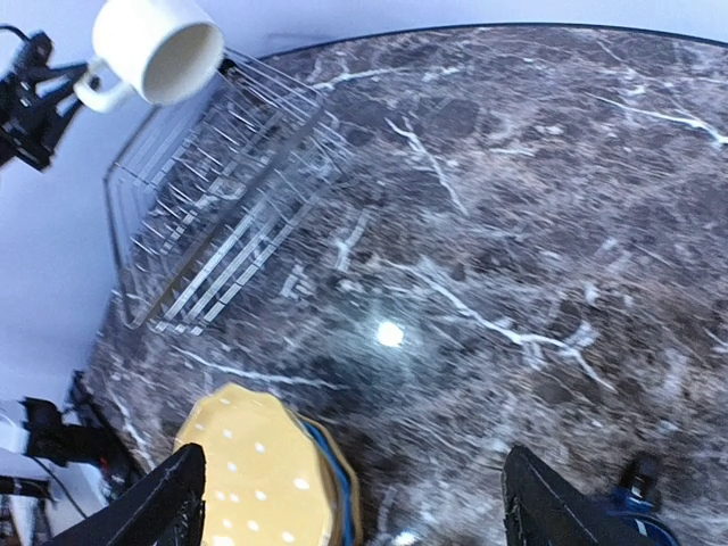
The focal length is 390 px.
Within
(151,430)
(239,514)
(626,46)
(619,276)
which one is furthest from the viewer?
(151,430)

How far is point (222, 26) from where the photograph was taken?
63.5 centimetres

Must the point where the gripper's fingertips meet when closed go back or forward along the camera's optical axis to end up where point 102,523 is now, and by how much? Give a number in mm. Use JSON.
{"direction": "back", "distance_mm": 41}

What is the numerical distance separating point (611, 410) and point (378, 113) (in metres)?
0.397

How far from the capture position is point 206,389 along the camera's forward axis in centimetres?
42.6

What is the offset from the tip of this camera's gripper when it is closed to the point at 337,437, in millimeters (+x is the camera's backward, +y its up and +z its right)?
(-233, -94, -15)

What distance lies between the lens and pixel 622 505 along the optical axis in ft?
0.498

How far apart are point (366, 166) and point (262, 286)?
0.179 metres

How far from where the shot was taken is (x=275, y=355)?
39.3 centimetres

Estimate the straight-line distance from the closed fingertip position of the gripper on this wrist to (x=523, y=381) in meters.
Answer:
0.219

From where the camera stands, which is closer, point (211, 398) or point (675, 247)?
point (675, 247)

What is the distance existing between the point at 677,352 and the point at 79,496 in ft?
2.817

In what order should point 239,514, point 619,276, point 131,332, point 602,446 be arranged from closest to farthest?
point 602,446 < point 619,276 < point 239,514 < point 131,332

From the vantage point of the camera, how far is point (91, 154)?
58.5cm

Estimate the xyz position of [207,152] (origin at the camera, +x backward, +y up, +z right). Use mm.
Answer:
(-620, 209, -252)

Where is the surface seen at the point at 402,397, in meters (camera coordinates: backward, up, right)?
(-0.312, -0.103, 0.040)

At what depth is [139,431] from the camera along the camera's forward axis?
1.531 feet

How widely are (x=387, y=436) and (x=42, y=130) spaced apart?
1.356 ft

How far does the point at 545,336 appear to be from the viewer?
272 mm

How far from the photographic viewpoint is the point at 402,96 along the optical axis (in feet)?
1.430

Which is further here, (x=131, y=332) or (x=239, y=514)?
(x=131, y=332)

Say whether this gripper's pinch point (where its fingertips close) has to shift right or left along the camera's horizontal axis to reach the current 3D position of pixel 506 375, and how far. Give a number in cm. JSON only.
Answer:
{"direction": "right", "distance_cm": 11.7}

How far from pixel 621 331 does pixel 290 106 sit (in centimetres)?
51.2

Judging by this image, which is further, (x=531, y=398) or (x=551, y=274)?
(x=551, y=274)

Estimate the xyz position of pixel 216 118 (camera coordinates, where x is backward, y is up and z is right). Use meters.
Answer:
(-0.656, 0.288, -0.254)

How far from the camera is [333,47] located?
0.552 metres

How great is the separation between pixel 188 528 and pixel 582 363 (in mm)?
273
